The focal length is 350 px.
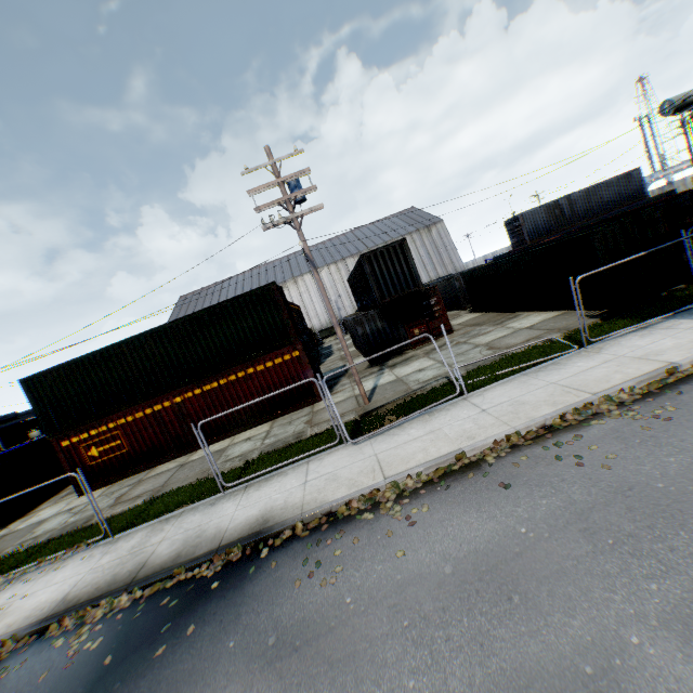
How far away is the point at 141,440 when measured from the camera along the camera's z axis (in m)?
16.1

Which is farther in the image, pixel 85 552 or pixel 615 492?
pixel 85 552

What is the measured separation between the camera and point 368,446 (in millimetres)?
9250

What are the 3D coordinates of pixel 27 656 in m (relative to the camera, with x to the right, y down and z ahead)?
(-5.91, 5.75, 6.42)

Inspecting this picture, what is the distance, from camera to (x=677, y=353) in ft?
25.5

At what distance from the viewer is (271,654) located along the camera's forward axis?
4.52 metres

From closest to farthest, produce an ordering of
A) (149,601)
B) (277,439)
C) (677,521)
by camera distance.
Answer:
(677,521) < (149,601) < (277,439)

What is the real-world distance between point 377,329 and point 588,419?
1393cm

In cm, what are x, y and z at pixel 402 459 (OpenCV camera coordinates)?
(126, 256, 785)

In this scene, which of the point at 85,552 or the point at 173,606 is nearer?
the point at 173,606

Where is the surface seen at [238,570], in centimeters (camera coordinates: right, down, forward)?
(-203, 421, 653)

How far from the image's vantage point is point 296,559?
6.20m

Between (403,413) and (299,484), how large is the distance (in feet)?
13.4

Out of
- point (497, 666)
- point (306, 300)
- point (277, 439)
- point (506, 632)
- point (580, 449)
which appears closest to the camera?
point (497, 666)

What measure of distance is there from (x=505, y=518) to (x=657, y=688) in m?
2.43

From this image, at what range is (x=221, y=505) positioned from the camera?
9.20m

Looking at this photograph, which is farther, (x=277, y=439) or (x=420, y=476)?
(x=277, y=439)

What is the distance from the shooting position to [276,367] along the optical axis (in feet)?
53.2

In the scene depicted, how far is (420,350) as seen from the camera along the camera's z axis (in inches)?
758

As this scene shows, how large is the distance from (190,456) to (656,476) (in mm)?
16109

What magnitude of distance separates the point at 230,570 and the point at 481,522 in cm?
476

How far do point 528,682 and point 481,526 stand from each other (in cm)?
213

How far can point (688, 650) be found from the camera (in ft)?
9.86
